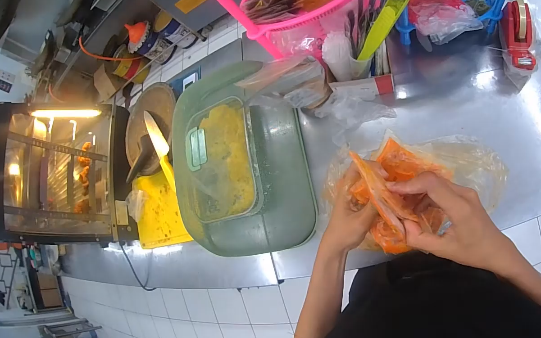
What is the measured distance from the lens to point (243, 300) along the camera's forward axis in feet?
5.401

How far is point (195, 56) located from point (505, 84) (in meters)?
2.251

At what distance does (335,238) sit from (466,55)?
533 mm

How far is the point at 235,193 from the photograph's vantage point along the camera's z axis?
0.663 meters

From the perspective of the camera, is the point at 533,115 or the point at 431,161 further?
the point at 533,115

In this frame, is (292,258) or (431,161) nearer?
(431,161)

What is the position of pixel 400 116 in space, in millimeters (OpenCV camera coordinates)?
(272, -112, 531)

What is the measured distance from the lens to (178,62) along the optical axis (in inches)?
91.30

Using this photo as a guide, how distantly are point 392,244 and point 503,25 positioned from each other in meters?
0.529

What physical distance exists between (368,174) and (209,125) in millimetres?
543

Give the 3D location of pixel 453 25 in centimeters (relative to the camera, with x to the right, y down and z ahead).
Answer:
(33.0, -27.7, 38.6)

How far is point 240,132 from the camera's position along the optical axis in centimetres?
64.7

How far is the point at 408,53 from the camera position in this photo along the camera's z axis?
1.882 feet

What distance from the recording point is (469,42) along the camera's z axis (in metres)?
0.476

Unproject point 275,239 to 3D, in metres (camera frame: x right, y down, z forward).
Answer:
(0.006, 0.162, 0.628)

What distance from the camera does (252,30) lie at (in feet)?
1.589

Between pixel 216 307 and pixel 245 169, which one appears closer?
pixel 245 169

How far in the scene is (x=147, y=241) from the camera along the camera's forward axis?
2.881ft

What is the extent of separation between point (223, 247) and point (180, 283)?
255mm

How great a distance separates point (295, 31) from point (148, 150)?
0.560m

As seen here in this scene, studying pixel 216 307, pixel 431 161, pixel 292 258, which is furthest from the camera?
pixel 216 307

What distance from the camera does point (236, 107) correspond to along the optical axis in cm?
69.5

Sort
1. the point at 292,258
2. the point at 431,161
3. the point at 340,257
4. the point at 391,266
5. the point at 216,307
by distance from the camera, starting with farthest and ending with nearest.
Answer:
1. the point at 216,307
2. the point at 292,258
3. the point at 391,266
4. the point at 340,257
5. the point at 431,161
